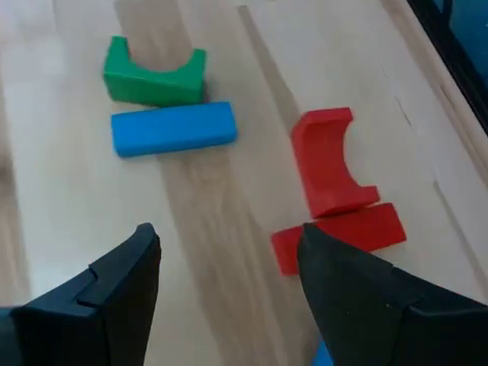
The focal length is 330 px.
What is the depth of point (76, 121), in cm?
21.8
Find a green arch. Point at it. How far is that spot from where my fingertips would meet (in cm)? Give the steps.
Where the fingertips would meet: pixel (227, 242), depth ~ 11.0 cm
Green arch: pixel (155, 77), depth ~ 19.8 cm
Forward = object depth - fingertip depth = 19.8 - 11.0 = 8.8 cm
Right of the fingertips ~ -3.5 cm
Down from the fingertips ~ -8.3 cm
Straight-line distance = sqrt(forward**2 + right**2 + down**2) = sqrt(8.8**2 + (-3.5)**2 + (-8.3)**2) = 12.6 cm
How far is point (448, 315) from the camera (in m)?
0.049
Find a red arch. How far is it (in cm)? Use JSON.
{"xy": [332, 165], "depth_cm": 20.7}
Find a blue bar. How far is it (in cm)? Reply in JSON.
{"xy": [172, 127], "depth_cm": 20.5}
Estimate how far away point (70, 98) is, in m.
0.223
